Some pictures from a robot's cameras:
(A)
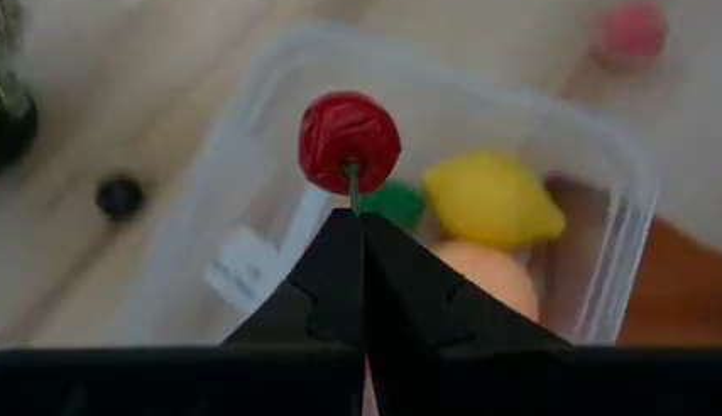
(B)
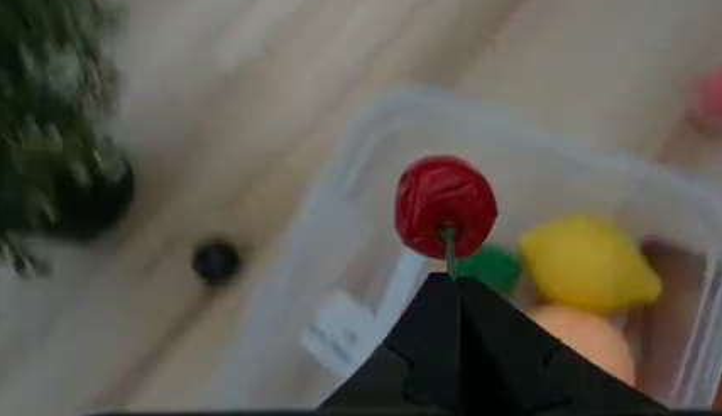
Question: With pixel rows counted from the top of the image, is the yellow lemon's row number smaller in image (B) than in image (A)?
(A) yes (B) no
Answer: B

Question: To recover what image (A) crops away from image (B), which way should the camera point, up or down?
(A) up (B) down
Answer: A

